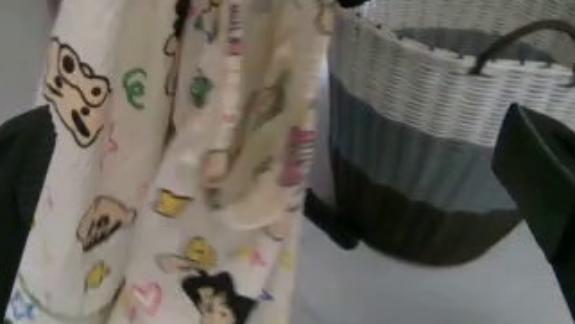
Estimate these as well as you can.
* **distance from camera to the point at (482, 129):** 32.9 inches
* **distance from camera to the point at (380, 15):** 40.0 inches
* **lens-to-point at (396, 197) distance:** 39.0 inches
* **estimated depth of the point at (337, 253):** 43.1 inches
